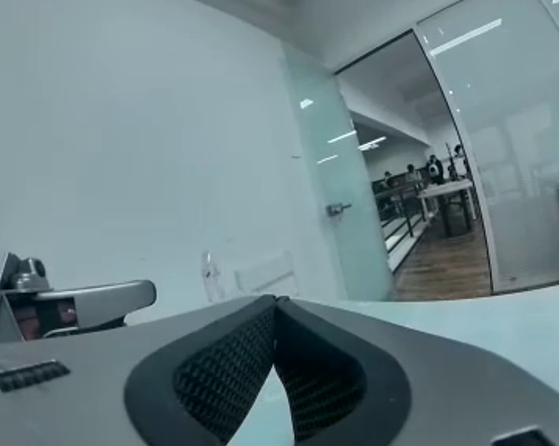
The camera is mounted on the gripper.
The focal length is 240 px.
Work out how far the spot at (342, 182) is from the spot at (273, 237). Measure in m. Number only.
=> 0.82
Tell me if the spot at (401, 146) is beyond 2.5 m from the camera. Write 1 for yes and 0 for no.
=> 1
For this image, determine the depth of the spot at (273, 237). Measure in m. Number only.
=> 1.24
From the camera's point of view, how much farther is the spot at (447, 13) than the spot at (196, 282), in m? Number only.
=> 0.26
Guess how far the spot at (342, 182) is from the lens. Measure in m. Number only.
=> 1.76
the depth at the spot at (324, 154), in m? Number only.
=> 1.66
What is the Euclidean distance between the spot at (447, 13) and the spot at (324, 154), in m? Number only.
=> 1.60
